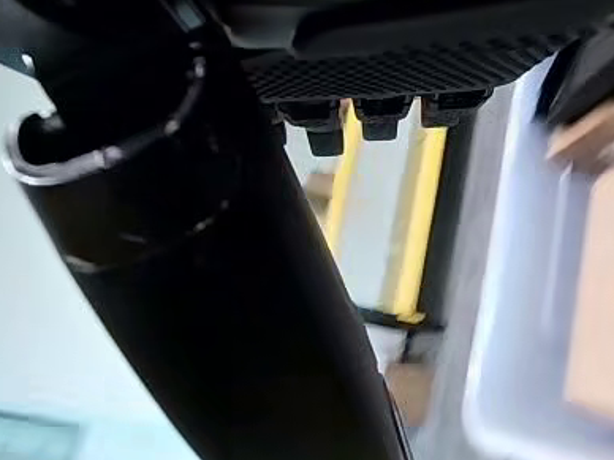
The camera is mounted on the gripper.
[request] Find the depth of pixel x=304, y=378. Tell me briefly.
[reply] Pixel x=304, y=378 sits 0.062m from the camera.
[request] Find the depth of pixel x=295, y=367. Tell me briefly.
[reply] Pixel x=295, y=367 sits 0.061m from the camera.
[request] Find the depth of pixel x=299, y=67. Tell me briefly.
[reply] Pixel x=299, y=67 sits 0.070m from the camera.
[request] Find the depth of pixel x=318, y=49. Tell me briefly.
[reply] Pixel x=318, y=49 sits 0.057m from the camera.
[request] Find the depth of pixel x=238, y=422. Tell me briefly.
[reply] Pixel x=238, y=422 sits 0.063m from the camera.
